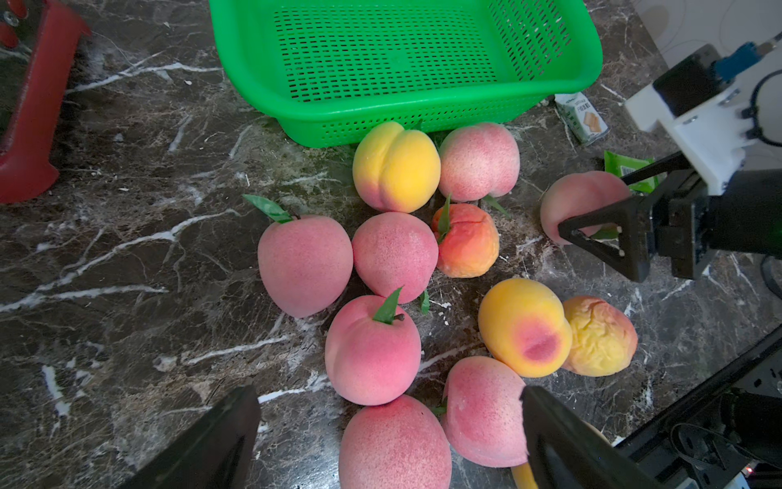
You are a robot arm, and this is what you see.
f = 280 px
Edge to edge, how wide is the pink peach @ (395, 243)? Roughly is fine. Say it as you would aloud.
Seven centimetres
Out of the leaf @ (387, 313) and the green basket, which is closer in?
The leaf
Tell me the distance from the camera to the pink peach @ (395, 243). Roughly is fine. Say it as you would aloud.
Twenty-two centimetres
